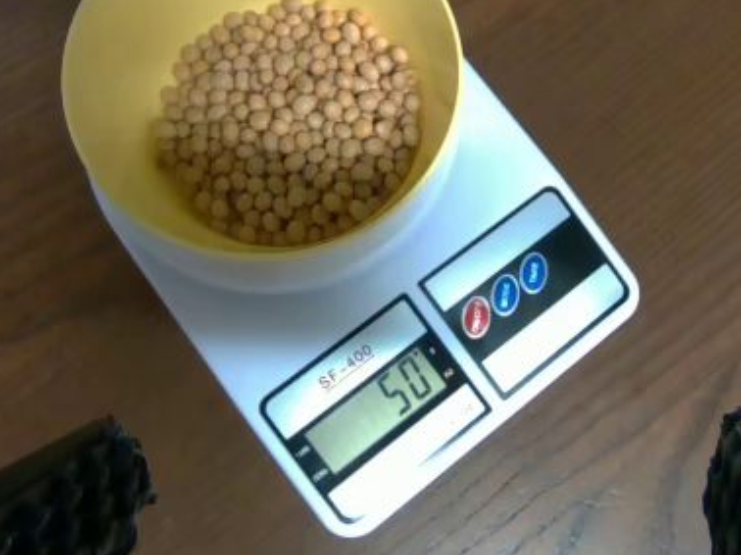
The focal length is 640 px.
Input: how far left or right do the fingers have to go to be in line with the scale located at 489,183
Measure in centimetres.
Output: I'd say 2.3 centimetres right.
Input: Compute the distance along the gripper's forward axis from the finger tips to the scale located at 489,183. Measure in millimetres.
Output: 166 millimetres forward.
